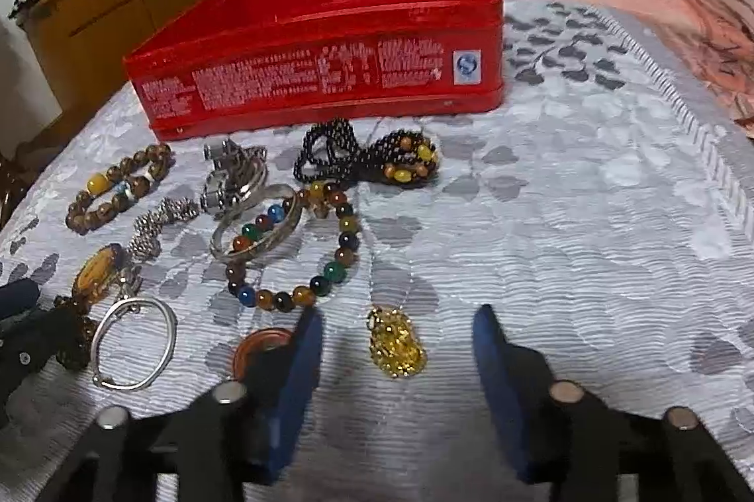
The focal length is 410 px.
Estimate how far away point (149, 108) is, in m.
0.237
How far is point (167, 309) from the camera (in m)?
0.156
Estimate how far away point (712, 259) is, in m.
0.141
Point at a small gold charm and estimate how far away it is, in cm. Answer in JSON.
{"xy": [398, 352], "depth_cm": 12.6}
